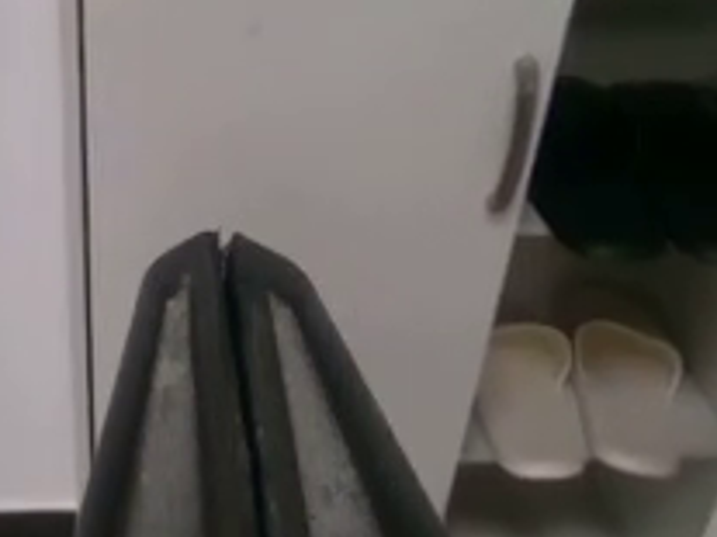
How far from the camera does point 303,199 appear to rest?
1.982ft

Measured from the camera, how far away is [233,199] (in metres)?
0.594

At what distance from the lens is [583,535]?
43.13 inches

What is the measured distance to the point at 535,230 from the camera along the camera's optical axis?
2.428 ft

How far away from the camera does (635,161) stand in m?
0.781

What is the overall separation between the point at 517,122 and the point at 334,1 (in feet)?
0.390

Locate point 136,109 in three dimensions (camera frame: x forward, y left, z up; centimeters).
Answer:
(54.8, 10.9, 7.8)

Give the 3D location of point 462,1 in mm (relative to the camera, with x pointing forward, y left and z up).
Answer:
(561, -45, 125)

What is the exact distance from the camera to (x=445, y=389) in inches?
28.23

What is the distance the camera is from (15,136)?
848 millimetres

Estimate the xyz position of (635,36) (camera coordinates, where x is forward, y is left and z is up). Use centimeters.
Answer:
(91.5, -20.0, 17.3)

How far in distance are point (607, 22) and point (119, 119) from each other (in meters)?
0.473

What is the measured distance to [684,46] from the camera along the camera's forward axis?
0.927 metres

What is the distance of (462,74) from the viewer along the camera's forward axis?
22.99 inches
